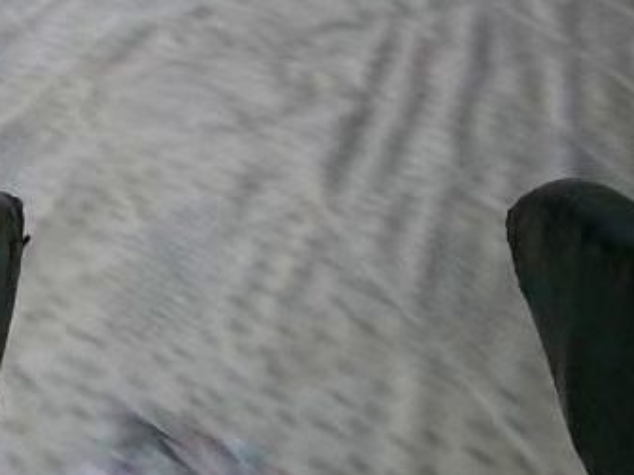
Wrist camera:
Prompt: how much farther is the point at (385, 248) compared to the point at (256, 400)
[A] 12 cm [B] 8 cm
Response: B

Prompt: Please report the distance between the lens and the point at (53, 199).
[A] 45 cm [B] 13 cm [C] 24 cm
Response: A

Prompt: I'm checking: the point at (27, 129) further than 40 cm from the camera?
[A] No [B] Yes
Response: B

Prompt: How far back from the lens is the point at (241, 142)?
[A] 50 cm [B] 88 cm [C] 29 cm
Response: A

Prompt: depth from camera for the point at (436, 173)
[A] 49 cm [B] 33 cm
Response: A

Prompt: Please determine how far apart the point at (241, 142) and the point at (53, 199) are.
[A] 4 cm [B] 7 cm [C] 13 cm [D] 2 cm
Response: C

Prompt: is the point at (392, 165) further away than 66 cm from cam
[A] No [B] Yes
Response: A

